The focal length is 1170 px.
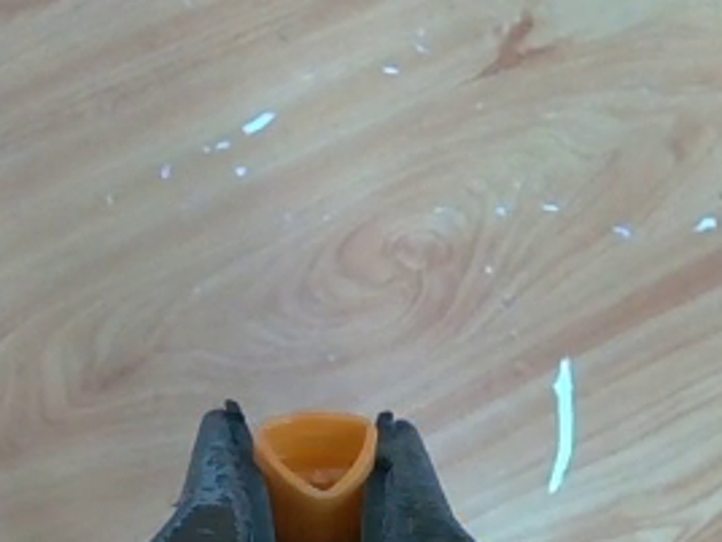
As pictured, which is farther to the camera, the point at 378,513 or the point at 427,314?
the point at 427,314

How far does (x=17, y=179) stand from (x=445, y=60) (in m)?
0.11

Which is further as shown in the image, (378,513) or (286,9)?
(286,9)

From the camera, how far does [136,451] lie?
0.26 m

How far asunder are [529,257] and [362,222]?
45 millimetres

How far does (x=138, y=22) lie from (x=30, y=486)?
113 millimetres

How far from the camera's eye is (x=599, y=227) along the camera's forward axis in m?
0.31

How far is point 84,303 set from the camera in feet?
0.87

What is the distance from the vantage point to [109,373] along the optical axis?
10.37 inches

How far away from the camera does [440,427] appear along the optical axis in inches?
11.20

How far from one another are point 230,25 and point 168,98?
25 mm

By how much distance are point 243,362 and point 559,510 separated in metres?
0.09

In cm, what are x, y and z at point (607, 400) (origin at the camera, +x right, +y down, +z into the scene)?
(6.3, 3.3, 29.9)

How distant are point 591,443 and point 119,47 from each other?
15.2 centimetres

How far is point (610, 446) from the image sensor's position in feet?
0.97

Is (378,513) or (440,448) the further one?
(440,448)

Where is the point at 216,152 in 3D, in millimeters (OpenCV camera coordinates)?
(-35, -28, 281)

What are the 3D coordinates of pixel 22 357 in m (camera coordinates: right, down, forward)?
(-0.076, 0.019, 0.258)

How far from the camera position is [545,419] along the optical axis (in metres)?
0.29

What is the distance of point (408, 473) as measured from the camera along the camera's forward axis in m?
0.12

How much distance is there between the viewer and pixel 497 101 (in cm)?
30.8
